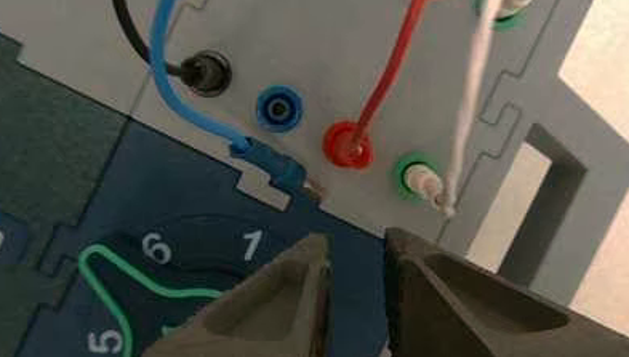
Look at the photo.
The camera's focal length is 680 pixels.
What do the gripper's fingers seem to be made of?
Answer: They seem to be made of dark, rigid plastic.
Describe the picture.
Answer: A gripper's two dark fingers point toward a grey panel with coloured sockets and cables, where a blue plug lies loose next to an empty blue socket.
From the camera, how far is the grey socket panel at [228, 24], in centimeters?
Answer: About 19.8 centimetres.
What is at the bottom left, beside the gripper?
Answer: A green outlined shape with numbers around it
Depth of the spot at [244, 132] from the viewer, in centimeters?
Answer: About 20.2 centimetres.
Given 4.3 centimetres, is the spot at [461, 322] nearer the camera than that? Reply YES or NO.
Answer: NO.
